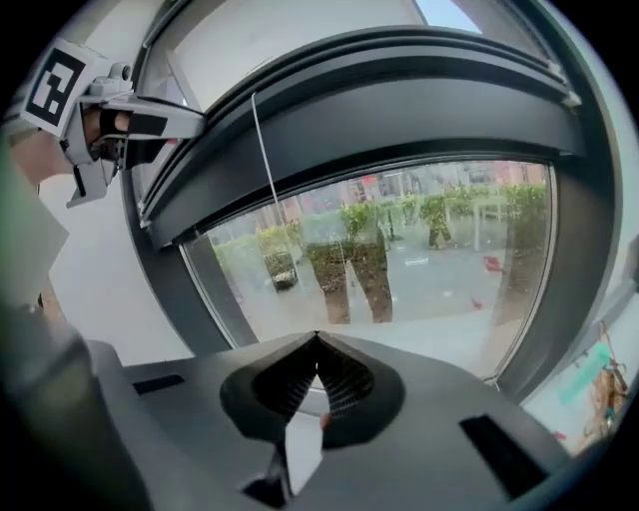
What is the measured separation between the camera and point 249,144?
131mm

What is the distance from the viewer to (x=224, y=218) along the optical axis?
0.842 ft

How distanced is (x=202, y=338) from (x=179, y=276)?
20.5 cm

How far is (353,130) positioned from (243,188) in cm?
12.8

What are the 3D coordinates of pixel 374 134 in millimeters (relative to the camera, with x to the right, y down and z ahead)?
(47, -103, 101)

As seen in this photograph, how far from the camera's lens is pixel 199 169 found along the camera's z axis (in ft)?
0.515

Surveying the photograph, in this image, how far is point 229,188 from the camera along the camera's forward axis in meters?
0.155

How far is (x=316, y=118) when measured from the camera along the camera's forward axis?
10.6 cm

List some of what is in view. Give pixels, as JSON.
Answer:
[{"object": "thin white cord", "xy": [265, 159]}]

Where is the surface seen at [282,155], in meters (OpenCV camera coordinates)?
(-0.036, -0.099, 0.127)

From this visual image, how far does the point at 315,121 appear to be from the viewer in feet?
0.353

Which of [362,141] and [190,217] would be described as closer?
[362,141]

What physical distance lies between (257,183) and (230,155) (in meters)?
0.054

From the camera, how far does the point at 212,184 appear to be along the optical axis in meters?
0.159

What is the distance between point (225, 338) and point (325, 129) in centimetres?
61.5

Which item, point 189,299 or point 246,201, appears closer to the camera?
point 246,201

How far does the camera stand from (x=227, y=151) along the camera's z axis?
0.458ft

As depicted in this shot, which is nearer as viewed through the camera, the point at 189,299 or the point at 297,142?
the point at 297,142
